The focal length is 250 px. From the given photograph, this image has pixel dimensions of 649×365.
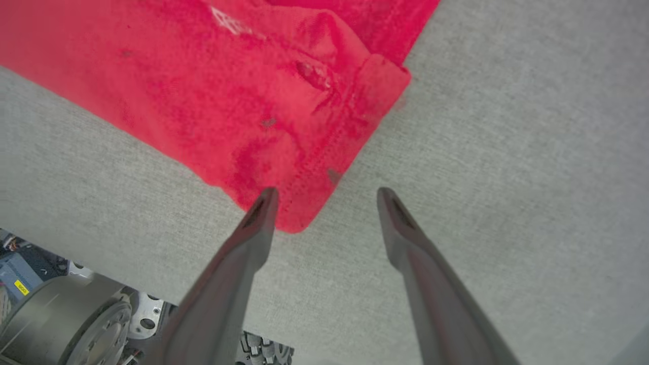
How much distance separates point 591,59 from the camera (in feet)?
0.376

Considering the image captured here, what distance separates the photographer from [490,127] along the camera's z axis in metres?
0.124

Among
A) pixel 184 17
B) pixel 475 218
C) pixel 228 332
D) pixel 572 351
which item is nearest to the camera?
pixel 228 332

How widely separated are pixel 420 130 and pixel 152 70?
131 millimetres

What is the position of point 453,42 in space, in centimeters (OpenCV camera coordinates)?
(6.1, -6.4, 11.3)

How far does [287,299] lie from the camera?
164 millimetres

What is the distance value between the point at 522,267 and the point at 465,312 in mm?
127

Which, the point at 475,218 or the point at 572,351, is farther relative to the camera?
the point at 572,351

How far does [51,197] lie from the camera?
149 mm

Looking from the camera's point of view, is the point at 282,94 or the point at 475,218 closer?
the point at 282,94

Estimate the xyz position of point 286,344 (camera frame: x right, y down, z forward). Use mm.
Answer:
(-26, 122, 180)

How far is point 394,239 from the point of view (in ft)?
0.278

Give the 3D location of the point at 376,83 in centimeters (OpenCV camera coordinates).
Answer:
(2.3, -4.2, 10.7)

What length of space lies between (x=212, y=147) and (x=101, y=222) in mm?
102

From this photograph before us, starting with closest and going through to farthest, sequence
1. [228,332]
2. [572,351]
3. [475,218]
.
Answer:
[228,332] → [475,218] → [572,351]

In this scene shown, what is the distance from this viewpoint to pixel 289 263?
15.3cm

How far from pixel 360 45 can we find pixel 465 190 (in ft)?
0.303

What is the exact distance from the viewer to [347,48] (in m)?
0.103

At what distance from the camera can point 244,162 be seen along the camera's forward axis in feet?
0.400

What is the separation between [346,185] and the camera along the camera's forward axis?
13.4 cm

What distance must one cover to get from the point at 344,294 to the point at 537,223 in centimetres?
12.2

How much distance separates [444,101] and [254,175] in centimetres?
10.1

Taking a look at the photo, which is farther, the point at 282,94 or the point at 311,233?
the point at 311,233
